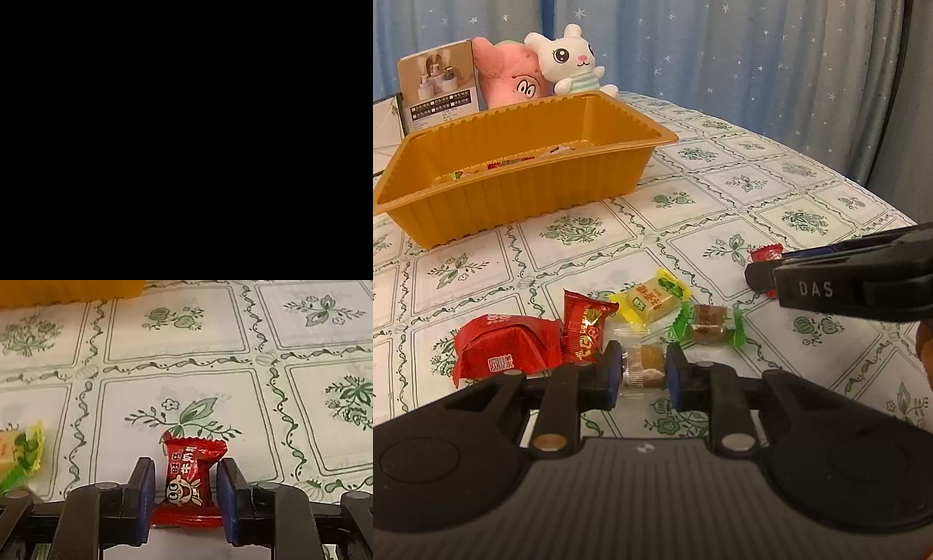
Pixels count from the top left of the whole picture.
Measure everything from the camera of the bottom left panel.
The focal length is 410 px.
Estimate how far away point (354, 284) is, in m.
0.285
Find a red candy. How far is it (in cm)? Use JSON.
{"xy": [189, 480], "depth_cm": 13.8}
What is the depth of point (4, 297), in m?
0.277
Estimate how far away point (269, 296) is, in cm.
27.7
